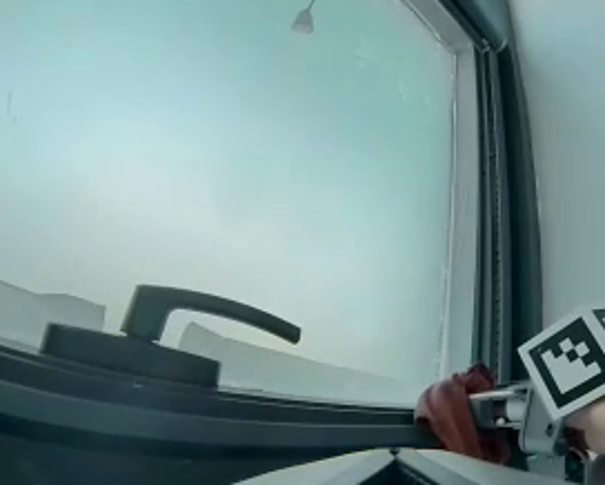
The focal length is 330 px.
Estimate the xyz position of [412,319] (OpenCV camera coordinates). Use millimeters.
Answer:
(141, 99, 411)

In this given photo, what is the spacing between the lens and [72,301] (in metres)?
0.230

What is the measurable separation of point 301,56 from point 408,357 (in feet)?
1.340

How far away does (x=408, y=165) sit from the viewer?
48.6 centimetres

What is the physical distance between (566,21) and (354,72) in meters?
0.654

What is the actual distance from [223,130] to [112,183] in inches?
4.62

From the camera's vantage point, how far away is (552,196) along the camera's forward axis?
481 millimetres

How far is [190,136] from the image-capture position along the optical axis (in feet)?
1.039

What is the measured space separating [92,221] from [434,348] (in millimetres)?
413

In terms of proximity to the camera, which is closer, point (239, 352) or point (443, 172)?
point (239, 352)

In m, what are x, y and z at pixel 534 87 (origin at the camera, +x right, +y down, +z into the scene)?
(0.486, -0.363, 0.607)

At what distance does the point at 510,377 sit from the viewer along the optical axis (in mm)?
357

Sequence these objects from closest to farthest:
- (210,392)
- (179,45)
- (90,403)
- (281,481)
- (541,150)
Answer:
(281,481)
(90,403)
(210,392)
(179,45)
(541,150)

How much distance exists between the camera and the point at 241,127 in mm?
349

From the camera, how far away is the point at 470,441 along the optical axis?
0.792 feet

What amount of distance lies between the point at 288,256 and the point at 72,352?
202mm

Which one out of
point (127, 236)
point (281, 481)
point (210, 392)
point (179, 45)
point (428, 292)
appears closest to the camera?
point (281, 481)

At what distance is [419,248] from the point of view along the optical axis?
455mm

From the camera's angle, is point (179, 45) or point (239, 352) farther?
point (179, 45)

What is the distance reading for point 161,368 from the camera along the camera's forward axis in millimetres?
212

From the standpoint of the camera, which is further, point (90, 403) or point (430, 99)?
point (430, 99)

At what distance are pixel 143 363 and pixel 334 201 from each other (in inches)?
10.26

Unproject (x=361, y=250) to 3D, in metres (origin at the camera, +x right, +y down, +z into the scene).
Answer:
(0.068, 0.008, 0.393)
